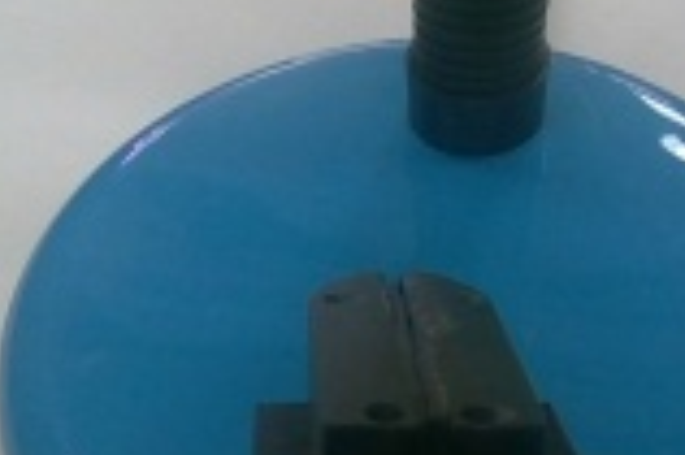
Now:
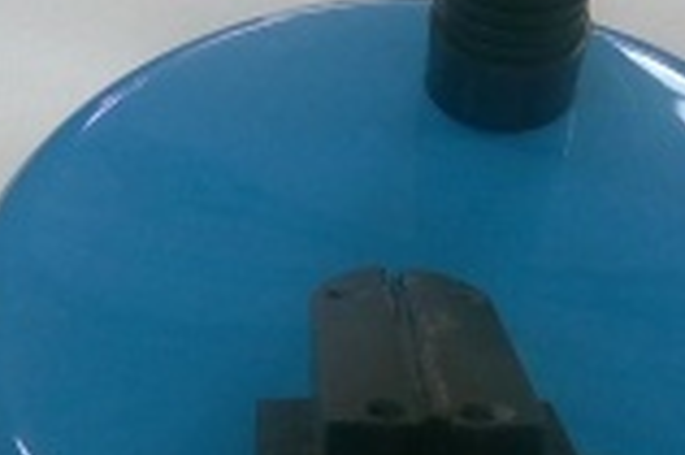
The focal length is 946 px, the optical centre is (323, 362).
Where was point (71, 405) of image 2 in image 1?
[106, 413]
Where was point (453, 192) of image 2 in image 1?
[435, 213]
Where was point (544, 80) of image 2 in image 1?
[513, 108]
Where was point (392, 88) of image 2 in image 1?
[381, 123]
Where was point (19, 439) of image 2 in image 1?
[63, 449]
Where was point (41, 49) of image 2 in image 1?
[76, 104]
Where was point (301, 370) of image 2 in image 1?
[302, 375]
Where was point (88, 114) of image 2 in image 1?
[116, 163]
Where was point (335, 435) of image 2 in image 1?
on the gripper
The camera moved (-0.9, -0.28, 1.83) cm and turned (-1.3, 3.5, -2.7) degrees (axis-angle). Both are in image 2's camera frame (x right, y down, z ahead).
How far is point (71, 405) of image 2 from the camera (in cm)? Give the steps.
Same point in image 1: (106, 413)
Lens distortion: small
With the camera's turn undone = (106, 413) rotated by (1.3, -3.5, 2.7) degrees = (43, 380)
Parallax in x = 43 - 71 = -28 px
Pixels from centre = 43 - 323 = -280 px
Depth = (focal length * move right - pixels from centre * move ahead) / parallax = (946 * (-0.9) - (-280) * 1.83) / (-28) = (-851.4 - (-512.4)) / (-28) = -339 / (-28) = 12.1 cm
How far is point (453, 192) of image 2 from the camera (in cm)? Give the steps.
Same point in image 1: (435, 213)
Lens distortion: small
With the camera's turn undone = (435, 213) rotated by (1.3, -3.5, 2.7) degrees = (384, 196)
Parallax in x = 384 - 453 = -69 px
Pixels from centre = 384 - 323 = 61 px
Depth = (focal length * move right - pixels from centre * move ahead) / parallax = (946 * (-0.9) - 61 * 1.83) / (-69) = (-851.4 - 111.63) / (-69) = -963.03 / (-69) = 14.0 cm
